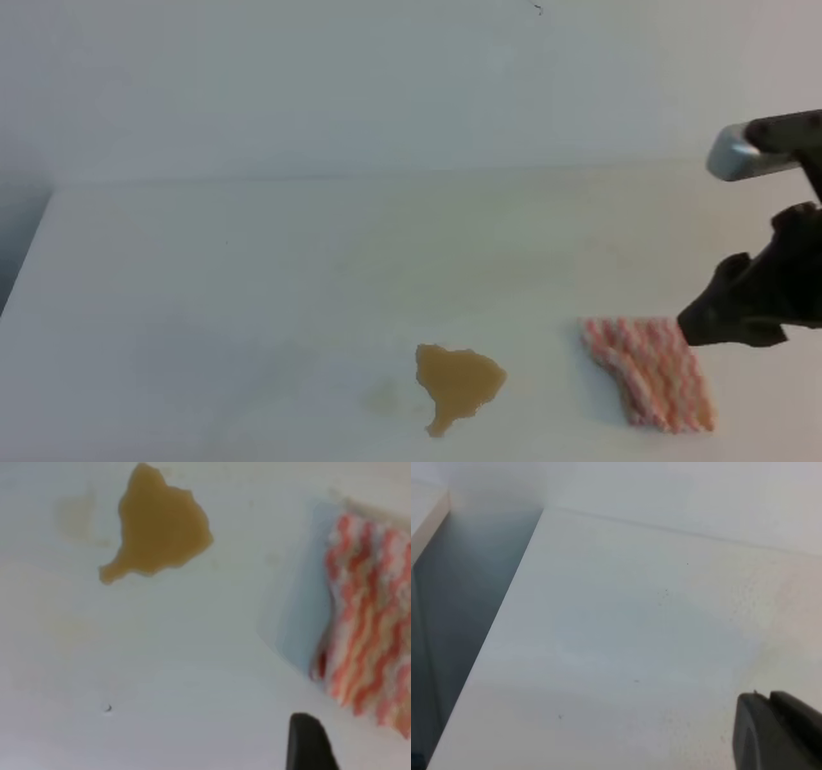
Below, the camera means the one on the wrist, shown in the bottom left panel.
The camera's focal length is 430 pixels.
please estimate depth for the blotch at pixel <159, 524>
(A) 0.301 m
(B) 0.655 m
A
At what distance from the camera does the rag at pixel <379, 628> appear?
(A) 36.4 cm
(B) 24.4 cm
B
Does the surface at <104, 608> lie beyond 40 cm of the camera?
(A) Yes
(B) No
B
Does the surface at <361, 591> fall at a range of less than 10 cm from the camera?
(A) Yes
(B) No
B
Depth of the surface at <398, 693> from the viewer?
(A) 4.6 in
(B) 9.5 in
B
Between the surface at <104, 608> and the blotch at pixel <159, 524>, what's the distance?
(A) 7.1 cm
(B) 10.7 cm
A
